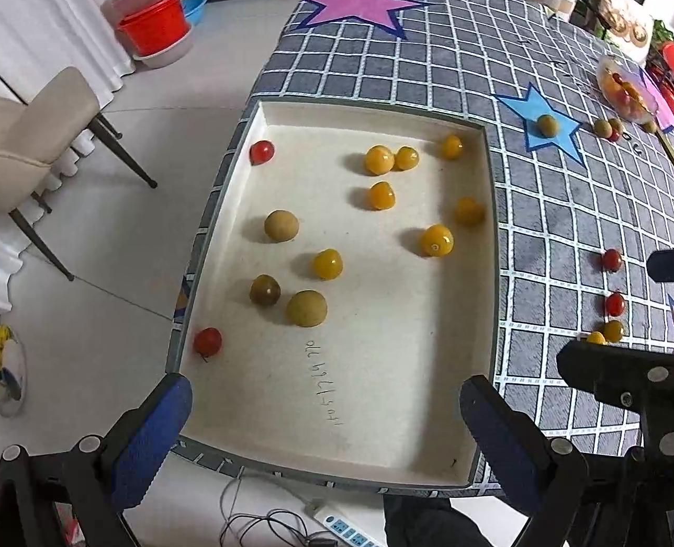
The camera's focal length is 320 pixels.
### What depth would a depth sensor at the camera report for pixel (127, 76) (centimetres)? Return JSON.
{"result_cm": 116.3}

### Camera-wise, pixel (174, 184) or pixel (395, 242), which is closer? Return JSON.
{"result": "pixel (395, 242)"}

### Say the depth of pixel (481, 378). Answer in centimetres. Return JSON.
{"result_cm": 9.9}

